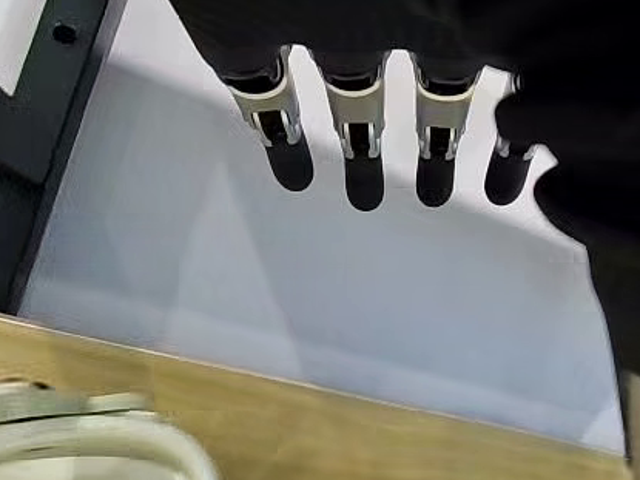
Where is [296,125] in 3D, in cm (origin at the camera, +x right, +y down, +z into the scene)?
(-0.7, -3.6, 16.8)

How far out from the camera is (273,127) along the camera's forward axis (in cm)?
16.2

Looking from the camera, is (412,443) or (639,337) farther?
(412,443)

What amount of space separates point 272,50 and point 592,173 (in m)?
0.06

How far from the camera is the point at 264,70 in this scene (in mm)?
121

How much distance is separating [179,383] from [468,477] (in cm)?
21.4

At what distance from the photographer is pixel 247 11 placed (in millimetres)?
83

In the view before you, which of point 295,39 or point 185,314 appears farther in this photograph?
point 185,314

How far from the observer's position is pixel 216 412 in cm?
26.9

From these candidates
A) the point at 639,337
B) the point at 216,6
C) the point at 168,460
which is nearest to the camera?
the point at 639,337

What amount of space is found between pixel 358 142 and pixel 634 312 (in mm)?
133

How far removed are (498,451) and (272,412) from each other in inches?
6.96

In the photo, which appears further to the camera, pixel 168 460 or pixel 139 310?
pixel 139 310

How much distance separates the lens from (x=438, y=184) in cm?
19.9

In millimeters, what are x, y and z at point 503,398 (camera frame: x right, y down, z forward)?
(158, 136, 387)

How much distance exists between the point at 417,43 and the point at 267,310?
27.8 cm

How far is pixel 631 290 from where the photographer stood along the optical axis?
59mm

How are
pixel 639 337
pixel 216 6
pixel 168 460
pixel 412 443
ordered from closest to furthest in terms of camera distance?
pixel 639 337 → pixel 216 6 → pixel 168 460 → pixel 412 443

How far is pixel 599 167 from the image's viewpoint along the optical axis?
0.06 m

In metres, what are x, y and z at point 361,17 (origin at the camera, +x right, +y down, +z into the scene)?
(0.007, -0.032, 0.077)

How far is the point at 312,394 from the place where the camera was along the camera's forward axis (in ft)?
0.94

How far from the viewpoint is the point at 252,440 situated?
0.28m

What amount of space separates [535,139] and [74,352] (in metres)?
0.25
